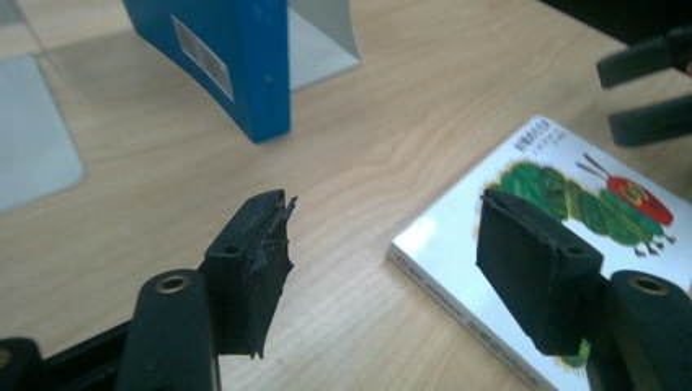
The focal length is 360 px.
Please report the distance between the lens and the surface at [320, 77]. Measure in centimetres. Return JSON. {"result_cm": 28.2}
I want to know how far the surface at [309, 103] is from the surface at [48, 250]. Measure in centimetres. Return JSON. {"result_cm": 17.9}
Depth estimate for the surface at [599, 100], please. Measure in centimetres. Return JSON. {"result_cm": 31.9}
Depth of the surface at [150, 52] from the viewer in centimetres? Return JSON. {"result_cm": 27.8}
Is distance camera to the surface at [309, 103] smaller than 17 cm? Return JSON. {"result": false}
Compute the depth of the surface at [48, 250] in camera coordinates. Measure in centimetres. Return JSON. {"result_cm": 17.6}
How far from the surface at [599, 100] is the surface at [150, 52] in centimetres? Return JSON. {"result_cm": 38.8}
